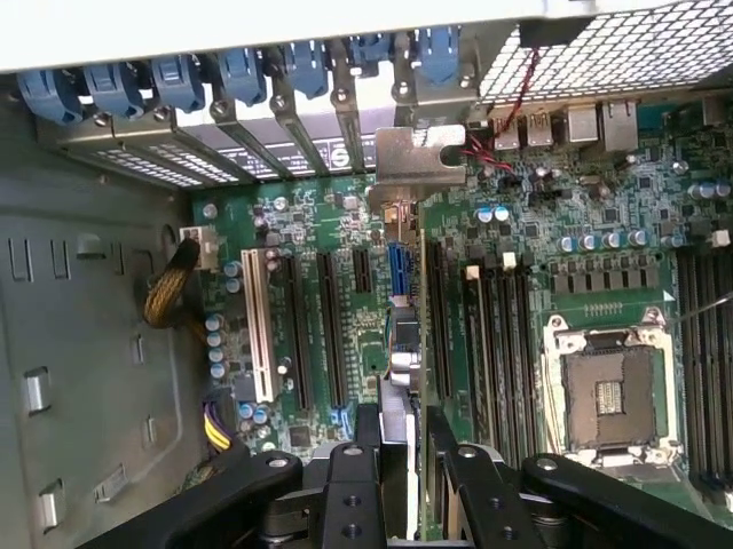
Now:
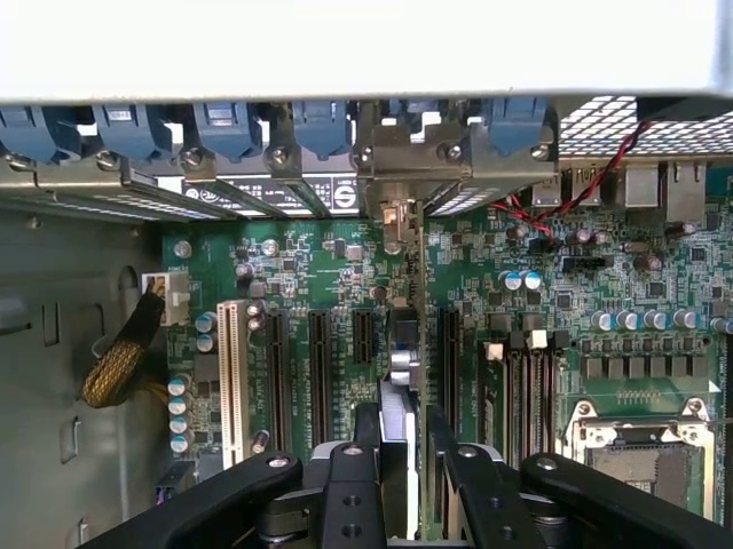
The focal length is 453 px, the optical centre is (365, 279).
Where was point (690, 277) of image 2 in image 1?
[639, 202]
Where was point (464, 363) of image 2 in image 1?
[450, 289]
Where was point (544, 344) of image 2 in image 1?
[514, 264]
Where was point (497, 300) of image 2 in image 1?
[474, 234]
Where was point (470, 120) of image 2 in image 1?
[413, 65]
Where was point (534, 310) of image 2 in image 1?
[506, 240]
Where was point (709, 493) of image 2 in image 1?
[671, 389]
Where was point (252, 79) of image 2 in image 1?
[258, 33]
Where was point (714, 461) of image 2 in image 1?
[673, 360]
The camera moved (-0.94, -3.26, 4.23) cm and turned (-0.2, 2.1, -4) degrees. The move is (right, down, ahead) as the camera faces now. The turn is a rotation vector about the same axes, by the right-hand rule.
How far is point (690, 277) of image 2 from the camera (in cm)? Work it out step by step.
In image 1: (639, 202)
Lens distortion: small
Without the rotation = (639, 202) rotated by (0.2, -2.1, 4) degrees = (622, 220)
Disparity in x = 622 - 690 = -68 px
Pixels from centre = 622 - 365 = 257 px
Depth = (focal length * move right - pixels from centre * move ahead) / disparity = (453 * (-0.94) - 257 * 4.23) / (-68) = (-425.82 - 1087.11) / (-68) = -1512.93 / (-68) = 22.2 cm
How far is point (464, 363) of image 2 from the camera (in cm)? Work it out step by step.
In image 1: (450, 289)
Lens distortion: small
Without the rotation = (450, 289) rotated by (0.2, -2.1, 4) degrees = (432, 293)
Disparity in y = 293 - 363 = -70 px
Pixels from centre = 293 - 279 = 14 px
Depth = (focal length * move down - pixels from centre * move ahead) / disparity = (453 * (-3.26) - 14 * 4.23) / (-70) = (-1476.78 - 59.22) / (-70) = -1536 / (-70) = 21.9 cm
